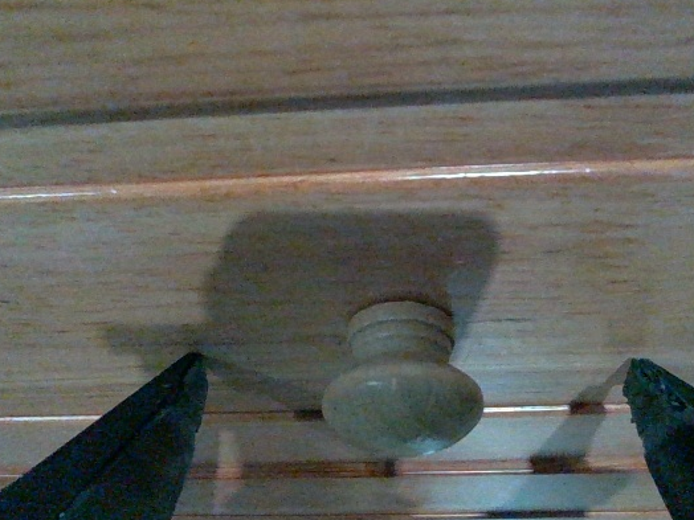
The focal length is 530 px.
Seen from the camera, the spot at <294, 312> lies at a depth of 8.9 cm.
The distance of the spot at <605, 103> from the spot at <294, 312> is about 5.6 cm.
As far as I can tell, the spot at <605, 103> is 5.9 cm from the camera.
The distance between the camera and the spot at <204, 320> comes out to 9.3 cm.
Between the spot at <379, 72> and the spot at <54, 290>, the one lying at greater depth is the spot at <54, 290>.
The real-world distance between the spot at <162, 208> and the spot at <54, 290> is approximately 2.9 cm.
